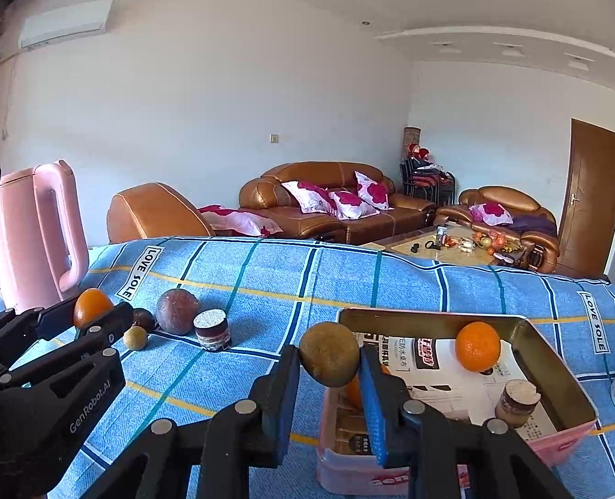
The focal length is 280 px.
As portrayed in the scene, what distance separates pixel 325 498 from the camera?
117 millimetres

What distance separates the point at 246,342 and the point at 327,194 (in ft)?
7.558

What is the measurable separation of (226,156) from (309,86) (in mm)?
1264

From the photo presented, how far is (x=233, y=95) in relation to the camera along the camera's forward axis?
2225 millimetres

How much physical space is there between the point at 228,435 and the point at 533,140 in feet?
14.535

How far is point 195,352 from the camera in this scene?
9.78 inches

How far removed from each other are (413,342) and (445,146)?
436.2cm

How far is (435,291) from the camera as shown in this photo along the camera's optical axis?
28.3cm

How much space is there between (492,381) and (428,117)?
181.31 inches

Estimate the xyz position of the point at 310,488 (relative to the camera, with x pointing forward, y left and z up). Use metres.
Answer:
(0.124, 0.001, -0.143)

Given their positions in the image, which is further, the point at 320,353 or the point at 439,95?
the point at 439,95

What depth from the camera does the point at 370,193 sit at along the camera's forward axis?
2945mm

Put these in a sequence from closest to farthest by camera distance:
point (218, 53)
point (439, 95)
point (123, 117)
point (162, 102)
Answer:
point (123, 117)
point (162, 102)
point (218, 53)
point (439, 95)

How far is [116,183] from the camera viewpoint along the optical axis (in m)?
1.775

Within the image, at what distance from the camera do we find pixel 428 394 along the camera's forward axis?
194 mm

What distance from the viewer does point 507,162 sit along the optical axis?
3097 millimetres

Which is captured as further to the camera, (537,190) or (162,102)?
(537,190)

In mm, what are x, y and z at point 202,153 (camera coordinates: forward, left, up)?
(2211, 907, 839)

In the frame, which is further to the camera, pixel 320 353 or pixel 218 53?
pixel 218 53

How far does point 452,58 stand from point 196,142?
3.869 m

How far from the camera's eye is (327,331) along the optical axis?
11.3 centimetres

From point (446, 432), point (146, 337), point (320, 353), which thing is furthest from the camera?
point (146, 337)

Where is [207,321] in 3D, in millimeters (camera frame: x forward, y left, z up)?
(251, 96, -67)
